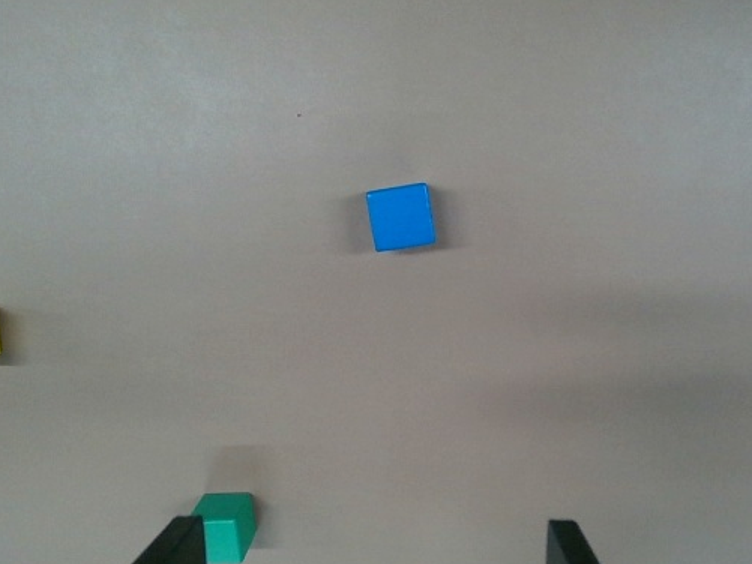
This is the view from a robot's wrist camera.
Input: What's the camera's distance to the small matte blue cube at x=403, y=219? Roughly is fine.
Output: Roughly 19in
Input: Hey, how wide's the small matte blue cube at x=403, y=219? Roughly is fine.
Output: Roughly 2in
